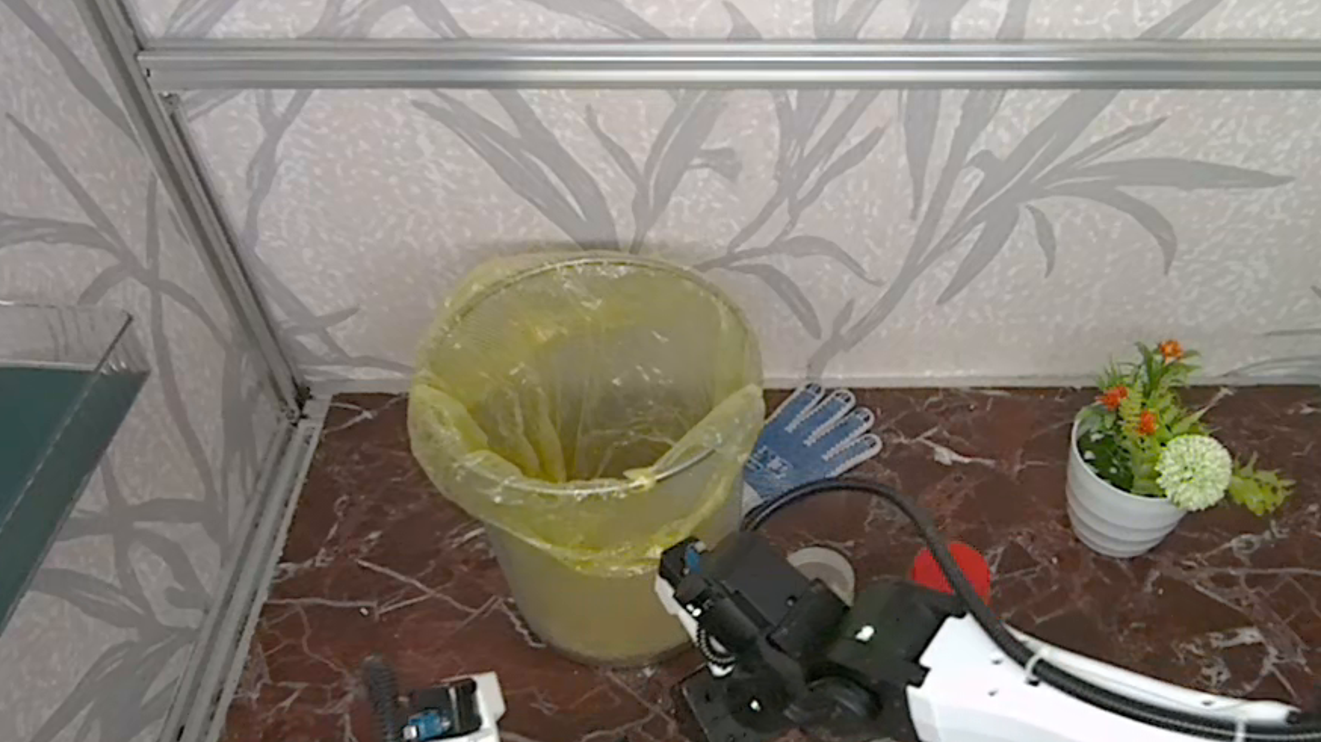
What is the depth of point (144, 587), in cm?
100.7
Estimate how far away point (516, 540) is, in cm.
81.9
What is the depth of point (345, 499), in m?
1.15
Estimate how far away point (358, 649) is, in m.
1.03
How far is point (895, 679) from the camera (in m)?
0.57
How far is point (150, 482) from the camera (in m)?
1.02
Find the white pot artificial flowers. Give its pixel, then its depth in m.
(1135, 454), 0.986 m
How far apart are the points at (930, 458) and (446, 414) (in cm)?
53.6
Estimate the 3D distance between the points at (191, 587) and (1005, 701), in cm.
87.3
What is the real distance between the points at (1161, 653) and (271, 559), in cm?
86.4
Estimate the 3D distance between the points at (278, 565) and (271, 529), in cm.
7.0
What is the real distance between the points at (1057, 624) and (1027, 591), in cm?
4.4
